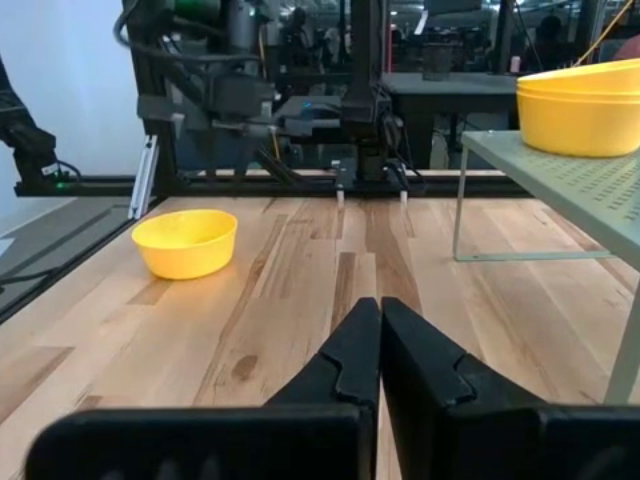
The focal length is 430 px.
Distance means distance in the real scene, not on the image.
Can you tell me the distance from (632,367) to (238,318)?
321 millimetres

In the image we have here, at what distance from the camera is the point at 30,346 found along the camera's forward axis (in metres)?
0.392

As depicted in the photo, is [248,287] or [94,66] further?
[94,66]

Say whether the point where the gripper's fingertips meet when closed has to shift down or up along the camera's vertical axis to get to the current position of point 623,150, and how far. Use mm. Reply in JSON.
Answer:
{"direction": "up", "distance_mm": 92}

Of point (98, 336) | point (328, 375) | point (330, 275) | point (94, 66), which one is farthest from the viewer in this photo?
point (94, 66)

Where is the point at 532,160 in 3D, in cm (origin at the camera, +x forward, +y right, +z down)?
(33.6, 17.0, -6.3)

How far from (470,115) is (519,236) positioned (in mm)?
695

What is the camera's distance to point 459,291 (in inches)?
17.84

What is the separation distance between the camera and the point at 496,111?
109.1 cm

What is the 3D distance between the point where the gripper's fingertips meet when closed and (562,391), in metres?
0.281

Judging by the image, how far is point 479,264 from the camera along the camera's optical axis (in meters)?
0.506

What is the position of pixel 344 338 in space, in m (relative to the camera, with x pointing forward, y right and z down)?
(0.080, 0.005, 0.018)

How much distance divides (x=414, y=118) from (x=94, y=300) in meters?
0.871

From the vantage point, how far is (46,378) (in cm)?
35.3

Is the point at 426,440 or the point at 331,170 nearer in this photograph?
the point at 426,440

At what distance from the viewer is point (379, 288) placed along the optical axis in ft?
1.523

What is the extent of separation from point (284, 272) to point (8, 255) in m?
2.628

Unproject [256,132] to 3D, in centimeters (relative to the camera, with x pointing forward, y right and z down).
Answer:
(49.0, -7.0, -12.1)

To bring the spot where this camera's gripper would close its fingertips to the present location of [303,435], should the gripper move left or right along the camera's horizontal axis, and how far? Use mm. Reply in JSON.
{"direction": "left", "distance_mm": 17}

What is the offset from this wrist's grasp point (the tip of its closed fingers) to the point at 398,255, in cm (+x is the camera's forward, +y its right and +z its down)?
(42.7, 8.2, 0.0)

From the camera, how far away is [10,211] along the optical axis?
2638 millimetres

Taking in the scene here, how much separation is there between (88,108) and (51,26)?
0.514 m

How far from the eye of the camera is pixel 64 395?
33.3 centimetres

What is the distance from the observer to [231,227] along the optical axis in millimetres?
548

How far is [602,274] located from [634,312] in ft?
1.096

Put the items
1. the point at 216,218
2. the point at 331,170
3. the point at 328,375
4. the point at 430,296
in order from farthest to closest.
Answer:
the point at 331,170
the point at 216,218
the point at 430,296
the point at 328,375
